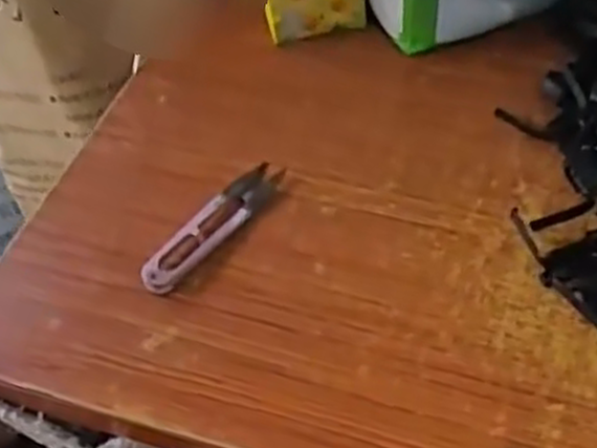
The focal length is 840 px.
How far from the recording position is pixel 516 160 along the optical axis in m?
0.485

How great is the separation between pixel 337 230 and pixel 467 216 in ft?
0.243

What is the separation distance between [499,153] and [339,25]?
0.152m

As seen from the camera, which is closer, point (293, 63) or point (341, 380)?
point (341, 380)

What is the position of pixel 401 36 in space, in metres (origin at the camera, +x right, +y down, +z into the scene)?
(0.068, -0.122, 0.551)

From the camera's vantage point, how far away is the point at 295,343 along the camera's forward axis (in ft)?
1.422

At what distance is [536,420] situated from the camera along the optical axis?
1.262 feet

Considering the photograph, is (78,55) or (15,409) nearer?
(15,409)

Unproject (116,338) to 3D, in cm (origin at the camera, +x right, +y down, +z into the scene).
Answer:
(-9.3, 6.0, 44.7)

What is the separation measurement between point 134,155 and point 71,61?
0.804ft

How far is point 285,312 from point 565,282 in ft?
0.485

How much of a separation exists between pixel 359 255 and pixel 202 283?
3.40 inches

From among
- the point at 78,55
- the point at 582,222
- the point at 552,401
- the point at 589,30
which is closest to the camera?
the point at 552,401

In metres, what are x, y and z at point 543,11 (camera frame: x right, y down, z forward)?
(0.158, -0.137, 0.536)

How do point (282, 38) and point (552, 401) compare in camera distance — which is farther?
point (282, 38)

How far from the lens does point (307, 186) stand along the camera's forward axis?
1.627 ft

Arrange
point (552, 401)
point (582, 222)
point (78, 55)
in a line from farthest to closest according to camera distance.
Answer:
point (78, 55), point (582, 222), point (552, 401)

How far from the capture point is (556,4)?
1.745ft

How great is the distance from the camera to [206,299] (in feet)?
1.495

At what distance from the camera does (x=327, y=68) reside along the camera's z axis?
0.562m

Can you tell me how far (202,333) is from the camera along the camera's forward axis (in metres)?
0.446

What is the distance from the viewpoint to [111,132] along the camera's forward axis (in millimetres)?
531

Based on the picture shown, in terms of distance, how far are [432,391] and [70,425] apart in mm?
196
